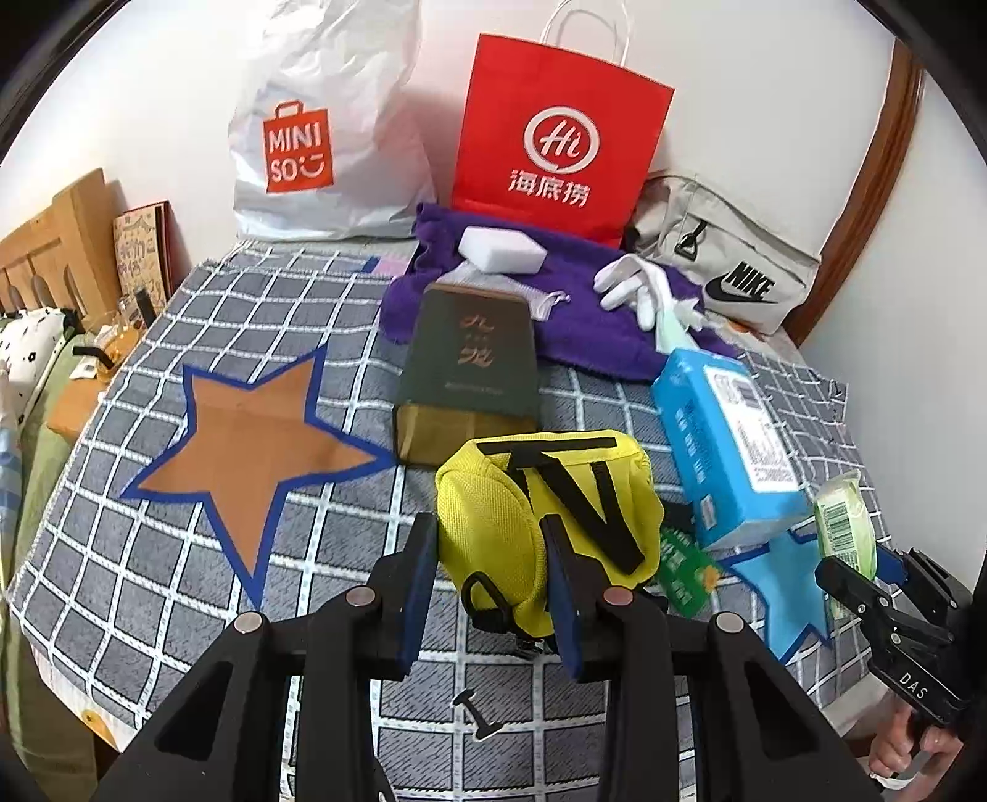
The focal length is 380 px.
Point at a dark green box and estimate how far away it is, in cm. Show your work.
Position in the image: (469, 371)
Edge pixels: (400, 374), (537, 371)
Span in pixels = sqrt((537 - 400)**2 + (374 - 371)**2) = 137 px
Actual span ~ 7.8 cm
Distance from the camera = focal length * actual span / span in pixels = 380 * 7.8 / 137 = 21.6 cm
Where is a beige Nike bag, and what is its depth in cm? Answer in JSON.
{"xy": [728, 272], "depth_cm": 41.4}
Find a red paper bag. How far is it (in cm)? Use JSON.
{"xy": [556, 142], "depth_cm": 33.2}
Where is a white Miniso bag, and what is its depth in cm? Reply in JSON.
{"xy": [315, 136], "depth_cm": 25.4}
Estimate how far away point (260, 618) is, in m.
0.06
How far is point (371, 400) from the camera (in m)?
0.25
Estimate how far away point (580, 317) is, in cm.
36.0
